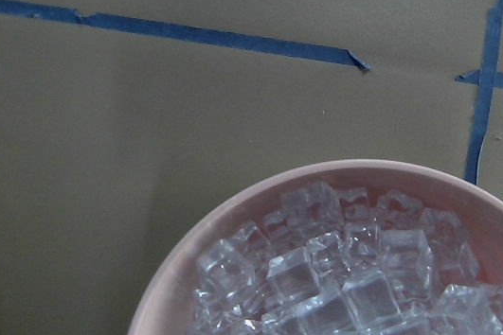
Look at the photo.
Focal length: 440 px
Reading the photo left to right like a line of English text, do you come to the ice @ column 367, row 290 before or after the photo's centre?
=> After
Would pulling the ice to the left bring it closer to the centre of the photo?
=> Yes
